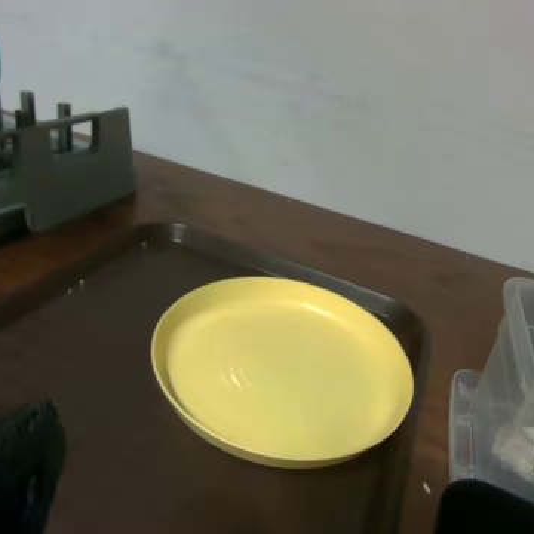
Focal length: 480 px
1. Determine whether the plate @ [281, 364] or the tray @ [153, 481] is closer to the gripper's fingertip.
1. the plate
2. the tray
2.
